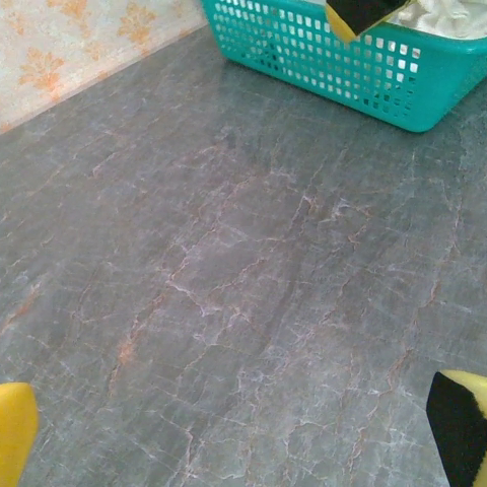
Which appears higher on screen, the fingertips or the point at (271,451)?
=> the fingertips
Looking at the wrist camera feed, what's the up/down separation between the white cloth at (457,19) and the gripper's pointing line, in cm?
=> 9.9 cm up
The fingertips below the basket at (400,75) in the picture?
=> yes
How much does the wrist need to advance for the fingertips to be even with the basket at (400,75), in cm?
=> 30.7 cm
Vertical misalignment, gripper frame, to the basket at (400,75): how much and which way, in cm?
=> 5.4 cm up
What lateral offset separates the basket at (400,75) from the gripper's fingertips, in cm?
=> 14.6 cm right
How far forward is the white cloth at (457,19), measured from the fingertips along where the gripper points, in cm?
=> 34.0 cm
